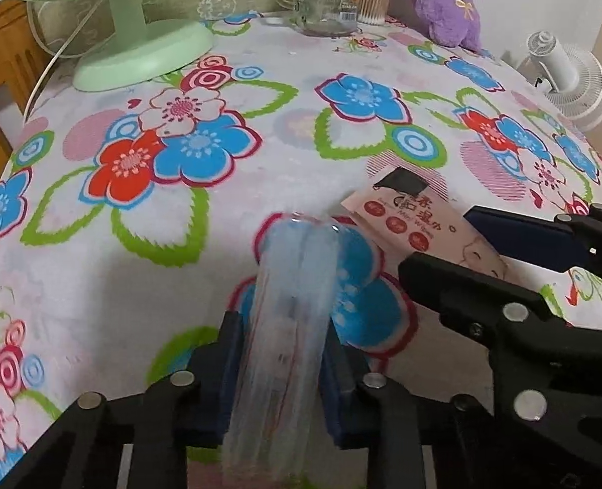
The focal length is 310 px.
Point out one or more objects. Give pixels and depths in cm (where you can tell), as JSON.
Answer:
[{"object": "clear bag", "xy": [289, 332]}, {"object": "counter", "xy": [296, 141], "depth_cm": 19.6}]

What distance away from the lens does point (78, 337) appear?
0.114 m

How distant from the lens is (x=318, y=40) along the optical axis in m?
0.308

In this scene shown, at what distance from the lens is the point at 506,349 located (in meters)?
0.060

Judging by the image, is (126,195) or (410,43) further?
(410,43)

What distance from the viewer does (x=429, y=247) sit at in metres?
0.109

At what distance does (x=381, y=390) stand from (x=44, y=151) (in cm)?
28.0

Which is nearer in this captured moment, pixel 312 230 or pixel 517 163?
pixel 312 230

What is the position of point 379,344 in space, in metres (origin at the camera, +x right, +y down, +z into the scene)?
(0.035, 0.044, 0.128)

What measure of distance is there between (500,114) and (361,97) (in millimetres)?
168

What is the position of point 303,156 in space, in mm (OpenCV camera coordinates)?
(2, -55, 188)

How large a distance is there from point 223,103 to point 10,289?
0.660 ft

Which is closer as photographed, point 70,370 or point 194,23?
point 70,370

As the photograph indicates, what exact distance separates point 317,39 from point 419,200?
29.3cm

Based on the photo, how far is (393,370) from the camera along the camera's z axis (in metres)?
0.122

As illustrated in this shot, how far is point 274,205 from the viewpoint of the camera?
0.165m

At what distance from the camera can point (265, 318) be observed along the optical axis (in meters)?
0.102

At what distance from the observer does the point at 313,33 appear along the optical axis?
0.317 metres
